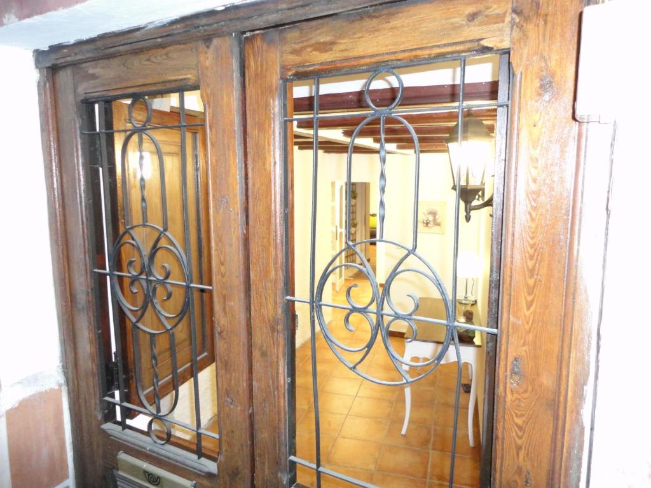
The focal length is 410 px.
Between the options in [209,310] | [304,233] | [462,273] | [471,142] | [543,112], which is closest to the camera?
[543,112]

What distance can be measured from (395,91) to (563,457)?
1561 mm

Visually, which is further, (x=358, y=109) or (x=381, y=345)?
(x=381, y=345)

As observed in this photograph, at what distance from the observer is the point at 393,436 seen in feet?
10.9

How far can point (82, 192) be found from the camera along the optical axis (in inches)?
54.1

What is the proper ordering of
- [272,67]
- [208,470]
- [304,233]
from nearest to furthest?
[272,67]
[208,470]
[304,233]

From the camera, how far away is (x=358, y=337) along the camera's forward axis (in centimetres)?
546

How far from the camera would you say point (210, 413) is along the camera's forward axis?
3.35 m

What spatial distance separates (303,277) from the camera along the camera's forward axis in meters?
4.94

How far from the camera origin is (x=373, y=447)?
3.18 meters

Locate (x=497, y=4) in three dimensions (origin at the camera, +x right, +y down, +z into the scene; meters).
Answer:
(0.33, -0.46, 0.80)

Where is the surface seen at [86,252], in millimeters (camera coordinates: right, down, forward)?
(-810, 29, 1404)

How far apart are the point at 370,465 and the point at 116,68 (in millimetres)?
2891

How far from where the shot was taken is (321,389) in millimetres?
4066

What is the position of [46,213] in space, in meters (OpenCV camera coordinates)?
(-0.97, -0.11, 1.44)

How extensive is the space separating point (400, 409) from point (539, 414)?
3.14m

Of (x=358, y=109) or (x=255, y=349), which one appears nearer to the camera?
(x=255, y=349)

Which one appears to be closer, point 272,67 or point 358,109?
point 272,67

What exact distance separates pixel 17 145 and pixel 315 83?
103 centimetres

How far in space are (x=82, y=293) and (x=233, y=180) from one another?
760 millimetres

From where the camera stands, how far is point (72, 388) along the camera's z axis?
58.4 inches

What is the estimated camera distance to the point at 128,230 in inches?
51.7

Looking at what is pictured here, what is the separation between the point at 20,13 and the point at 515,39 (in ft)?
3.99
